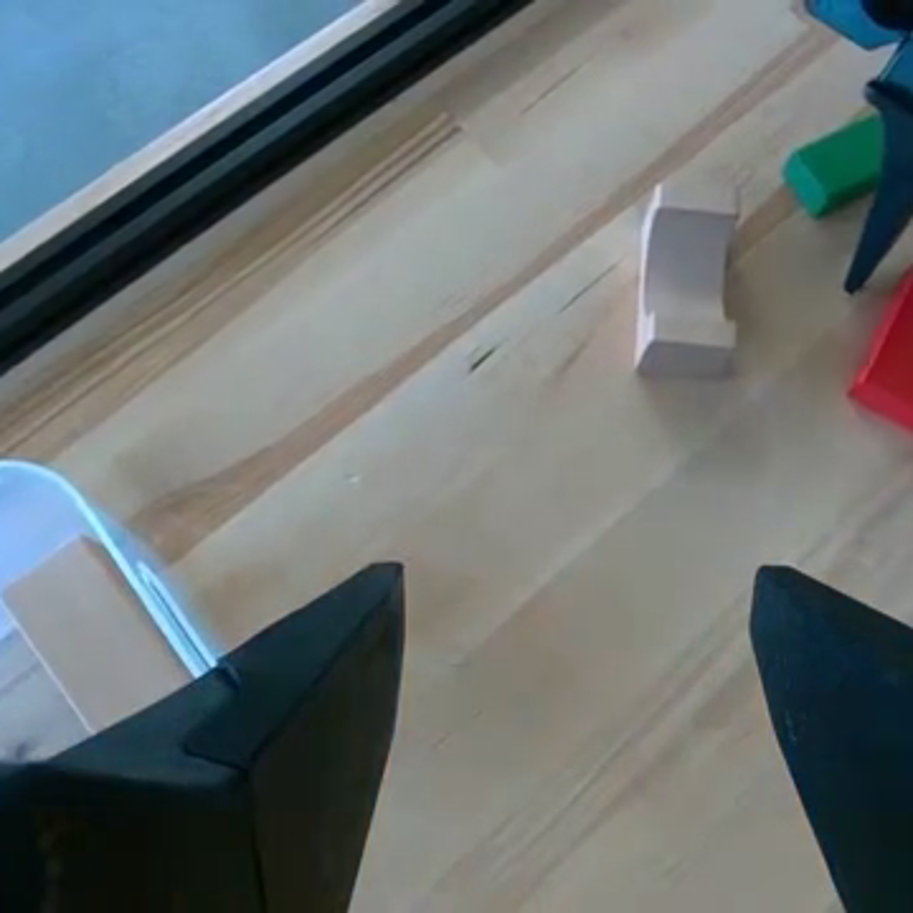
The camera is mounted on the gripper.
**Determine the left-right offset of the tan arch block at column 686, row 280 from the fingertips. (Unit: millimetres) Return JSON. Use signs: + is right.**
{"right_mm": 51}

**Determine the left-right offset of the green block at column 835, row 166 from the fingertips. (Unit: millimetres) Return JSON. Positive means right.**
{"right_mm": 111}

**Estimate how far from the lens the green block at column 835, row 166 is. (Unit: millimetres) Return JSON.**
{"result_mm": 314}

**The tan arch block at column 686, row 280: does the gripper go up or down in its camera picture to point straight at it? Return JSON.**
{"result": "up"}

